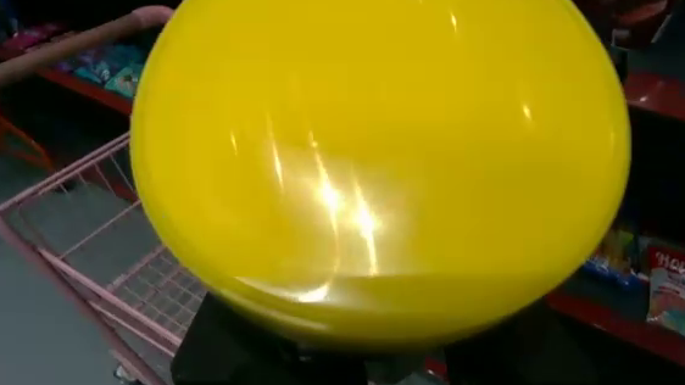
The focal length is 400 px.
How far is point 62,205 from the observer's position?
4.824ft

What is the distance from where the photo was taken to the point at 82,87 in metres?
1.144

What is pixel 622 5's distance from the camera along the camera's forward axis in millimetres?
531

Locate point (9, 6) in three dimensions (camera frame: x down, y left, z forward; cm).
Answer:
(-65.8, 118.0, 135.1)

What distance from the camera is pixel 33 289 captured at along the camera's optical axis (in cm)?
124.9

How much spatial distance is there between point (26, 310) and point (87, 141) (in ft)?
2.222

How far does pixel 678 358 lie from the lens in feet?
2.260

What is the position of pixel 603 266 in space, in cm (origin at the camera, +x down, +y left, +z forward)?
(13.5, -48.1, 75.2)

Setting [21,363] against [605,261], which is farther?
[21,363]

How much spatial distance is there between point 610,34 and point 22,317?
5.277ft

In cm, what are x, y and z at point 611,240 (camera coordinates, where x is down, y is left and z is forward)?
(9.2, -51.7, 78.6)

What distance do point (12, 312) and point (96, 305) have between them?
39.51 inches

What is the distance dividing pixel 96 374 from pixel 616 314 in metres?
1.264

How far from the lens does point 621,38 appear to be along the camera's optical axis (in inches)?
21.43

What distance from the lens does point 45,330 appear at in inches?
45.86

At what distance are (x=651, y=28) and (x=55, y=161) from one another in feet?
5.908

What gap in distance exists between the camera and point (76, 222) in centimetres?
142.5

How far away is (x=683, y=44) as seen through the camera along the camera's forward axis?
0.553m

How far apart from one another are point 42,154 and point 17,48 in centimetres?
39.1

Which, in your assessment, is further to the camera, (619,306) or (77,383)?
(77,383)
